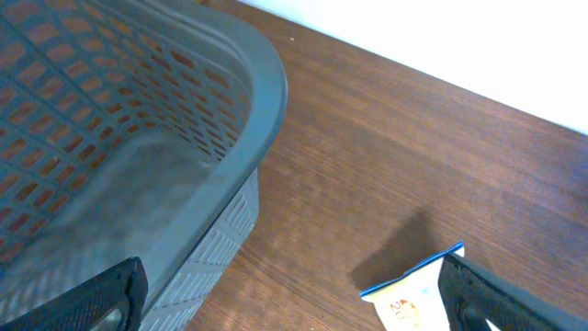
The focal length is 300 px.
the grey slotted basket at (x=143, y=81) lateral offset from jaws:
6.9 in to the left.
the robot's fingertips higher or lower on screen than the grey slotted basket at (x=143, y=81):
Lower.
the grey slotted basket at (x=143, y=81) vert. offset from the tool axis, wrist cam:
0.4 in up.
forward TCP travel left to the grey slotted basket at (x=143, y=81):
11.0 in.
